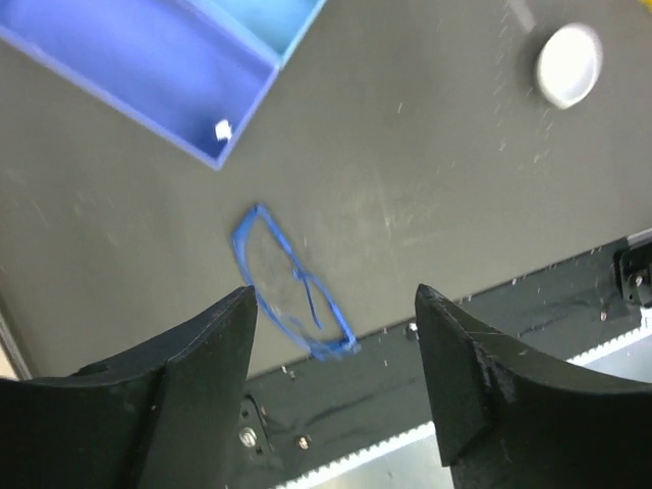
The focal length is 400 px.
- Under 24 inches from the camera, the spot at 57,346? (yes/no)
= Yes.
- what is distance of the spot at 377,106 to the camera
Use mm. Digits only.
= 339
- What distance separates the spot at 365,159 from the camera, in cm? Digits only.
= 34.4
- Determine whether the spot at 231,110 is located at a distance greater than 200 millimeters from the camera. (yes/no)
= Yes.
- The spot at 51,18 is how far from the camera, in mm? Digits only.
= 268
